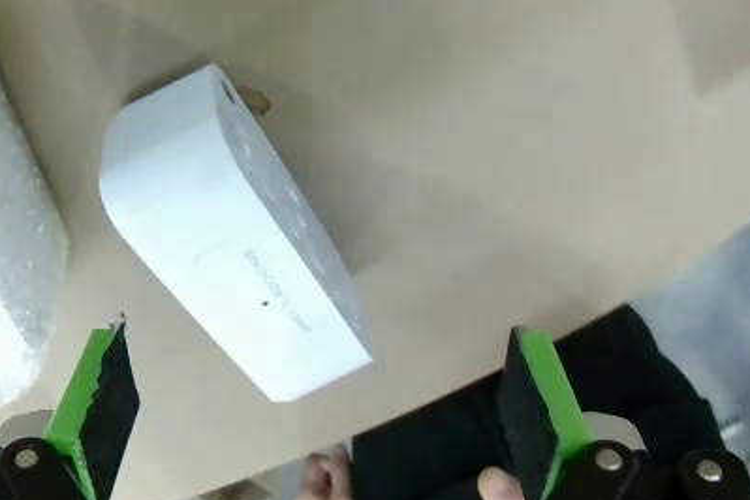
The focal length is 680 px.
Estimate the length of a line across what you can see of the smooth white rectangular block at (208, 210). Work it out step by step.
Real span ≈ 13.5 cm
Opposite edges: (139, 101), (320, 384)
Span in the image = sqrt((320 - 139)^2 + (384 - 101)^2) = 336 px
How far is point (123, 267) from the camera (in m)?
0.319
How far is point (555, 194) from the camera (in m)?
0.322
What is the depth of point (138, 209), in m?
0.216
